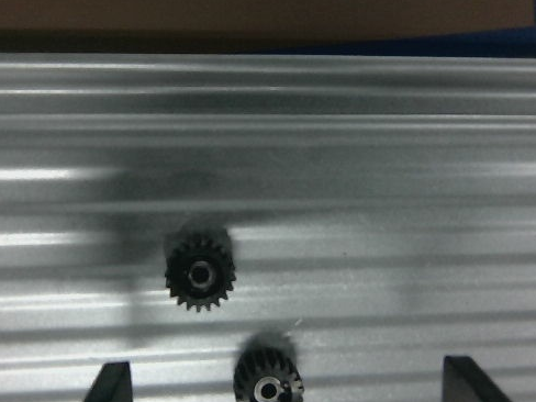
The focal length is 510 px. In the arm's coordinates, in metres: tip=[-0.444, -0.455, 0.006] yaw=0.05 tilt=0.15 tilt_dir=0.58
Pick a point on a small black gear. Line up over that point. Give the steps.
Small black gear: at (269, 388)
Spot straight below the gripper: (283, 371)
Gap right in the picture ≈ -0.004 m
Gap up in the picture ≈ -0.007 m
Picture right, in the arm's axes = (cos(yaw), sin(yaw)) = (cos(0.05), sin(0.05)) = (0.999, 0.050)
Picture up, in the arm's axes = (-sin(yaw), cos(yaw)) = (-0.050, 0.999)
Move = gap right × picture right + gap up × picture up = -0.004 × (0.999, 0.050) + (-0.007) × (-0.050, 0.999) = (-0.004, -0.007) m
Goal = tip + move = (-0.444, -0.455) + (-0.004, -0.007) = (-0.448, -0.462) m
Distance to move = √((-0.004)² + (-0.007)²) = 0.008 m
Lined up already (within 0.02 m)? 0.008 < 0.02, so yes
